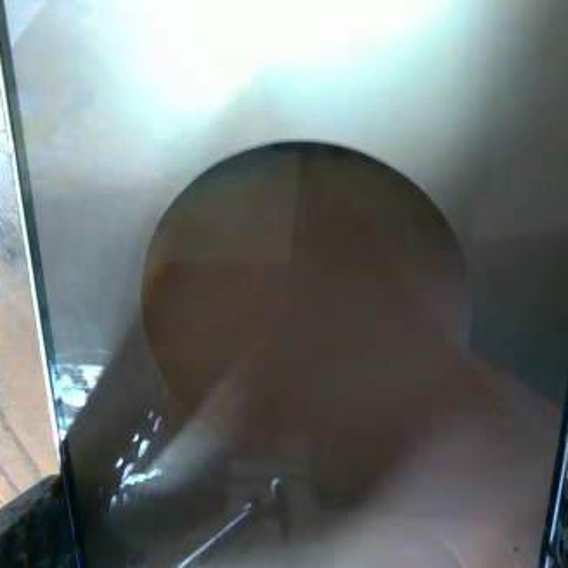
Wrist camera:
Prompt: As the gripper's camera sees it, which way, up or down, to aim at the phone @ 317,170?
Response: up

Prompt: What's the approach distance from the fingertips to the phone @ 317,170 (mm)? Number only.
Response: 11

